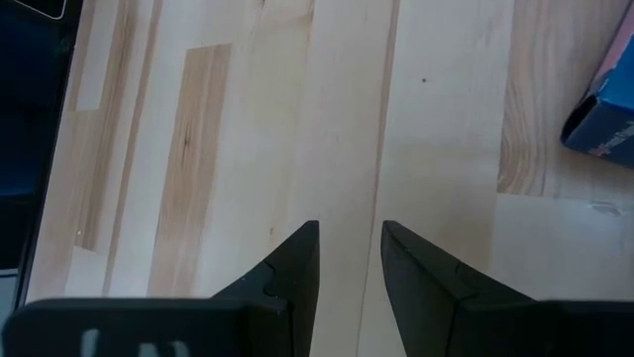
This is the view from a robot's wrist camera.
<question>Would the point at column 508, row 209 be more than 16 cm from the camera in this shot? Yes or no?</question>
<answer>No.</answer>
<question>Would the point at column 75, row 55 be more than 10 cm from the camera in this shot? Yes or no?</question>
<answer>Yes.</answer>
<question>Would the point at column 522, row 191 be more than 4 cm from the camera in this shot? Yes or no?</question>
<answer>Yes.</answer>
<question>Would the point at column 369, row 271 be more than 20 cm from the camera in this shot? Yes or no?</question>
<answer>No.</answer>
